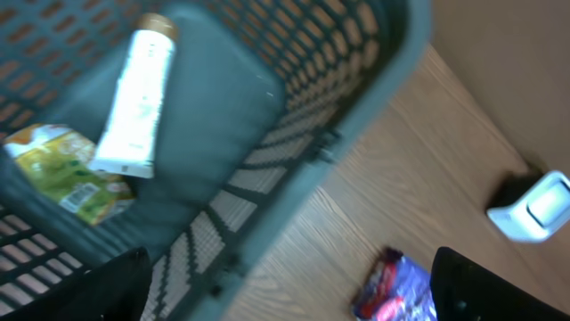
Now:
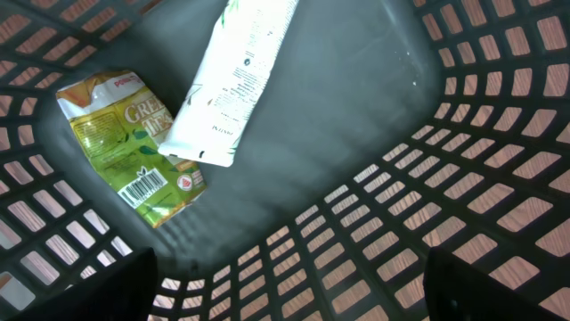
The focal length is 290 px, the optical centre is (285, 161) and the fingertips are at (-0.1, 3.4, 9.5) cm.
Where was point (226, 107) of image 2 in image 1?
[135, 128]
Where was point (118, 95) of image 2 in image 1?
[52, 135]
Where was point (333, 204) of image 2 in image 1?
[236, 182]
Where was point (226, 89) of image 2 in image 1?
[133, 117]
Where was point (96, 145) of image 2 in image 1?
[39, 172]
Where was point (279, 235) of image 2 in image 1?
[199, 219]
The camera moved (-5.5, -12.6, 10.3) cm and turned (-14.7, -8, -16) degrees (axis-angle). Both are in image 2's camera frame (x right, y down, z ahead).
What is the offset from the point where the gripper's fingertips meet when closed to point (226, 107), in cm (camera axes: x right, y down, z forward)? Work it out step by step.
Same point in image 1: (135, 128)
Lens distortion: small
Without the rotation = (135, 128) rotated by (14.7, 8, 16) degrees = (198, 17)
Disparity in y = 17 - 107 = -90 px
Pixels from centre = 17 - 161 = -144 px
Depth = (focal length × move down - pixels from centre × move ahead) / disparity = (290 × (-12.6) - (-144) × 10.3) / (-90) = (-3654 - (-1483.2)) / (-90) = -2170.8 / (-90) = 24.1 cm
Right of the camera = (x - centre x) × depth / focal length = (226 - 285) × 24.1 / 290 = -4.9 cm
Down from the camera = (y - centre y) × depth / focal length = (107 - 161) × 24.1 / 290 = -4.5 cm
Offset = (right, down, depth) - fingertips = (-4.9, -4.5, 24.1) - (-0.1, 3.4, 9.5) = (-4.8, -7.9, 14.6) cm
Between the fingers? no
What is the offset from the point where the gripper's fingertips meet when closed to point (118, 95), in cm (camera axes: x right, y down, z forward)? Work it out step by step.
Same point in image 1: (52, 135)
Lens distortion: small
Without the rotation = (52, 135) rotated by (14.7, 8, 16) degrees = (122, 5)
Disparity in y = 5 - 95 = -90 px
Pixels from centre = 5 - 161 = -156 px
Depth = (focal length × move down - pixels from centre × move ahead) / disparity = (290 × (-12.6) - (-156) × 10.3) / (-90) = (-3654 - (-1606.8)) / (-90) = -2047.2 / (-90) = 22.7 cm
Right of the camera ≈ -13.3 cm
Down from the camera ≈ -5.2 cm
Offset = (right, down, depth) - fingertips = (-13.3, -5.2, 22.7) - (-0.1, 3.4, 9.5) = (-13.2, -8.6, 13.2) cm
Between the fingers? no
